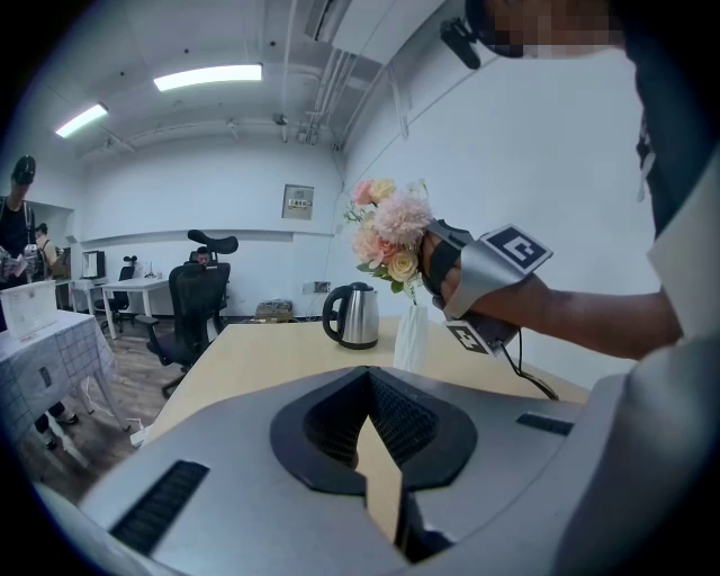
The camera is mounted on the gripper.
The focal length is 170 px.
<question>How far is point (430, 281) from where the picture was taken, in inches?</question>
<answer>about 8.6in</answer>
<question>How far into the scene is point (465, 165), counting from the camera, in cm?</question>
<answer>about 64.5cm</answer>
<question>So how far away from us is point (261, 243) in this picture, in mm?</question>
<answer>about 2332mm</answer>
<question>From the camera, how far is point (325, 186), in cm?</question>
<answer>about 247.0cm</answer>
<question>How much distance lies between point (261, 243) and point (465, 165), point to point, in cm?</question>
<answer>about 264.7cm</answer>
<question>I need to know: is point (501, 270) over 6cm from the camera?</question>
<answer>yep</answer>
